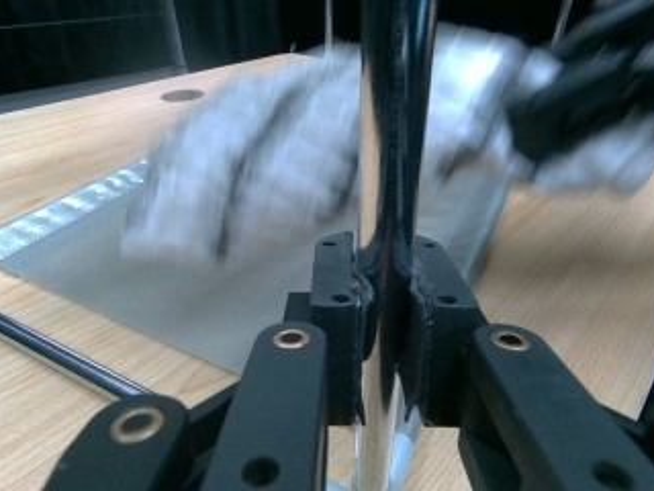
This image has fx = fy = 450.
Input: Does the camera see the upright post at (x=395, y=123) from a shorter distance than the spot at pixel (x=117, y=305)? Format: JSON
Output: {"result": true}
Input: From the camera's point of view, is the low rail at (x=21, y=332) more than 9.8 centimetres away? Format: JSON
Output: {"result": true}
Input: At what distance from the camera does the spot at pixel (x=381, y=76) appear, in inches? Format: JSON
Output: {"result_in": 2.7}
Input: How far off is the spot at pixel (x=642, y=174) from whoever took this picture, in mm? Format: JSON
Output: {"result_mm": 156}
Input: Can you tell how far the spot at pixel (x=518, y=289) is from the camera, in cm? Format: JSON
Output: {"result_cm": 23.3}
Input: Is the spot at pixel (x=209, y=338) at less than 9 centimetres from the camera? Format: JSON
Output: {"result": false}
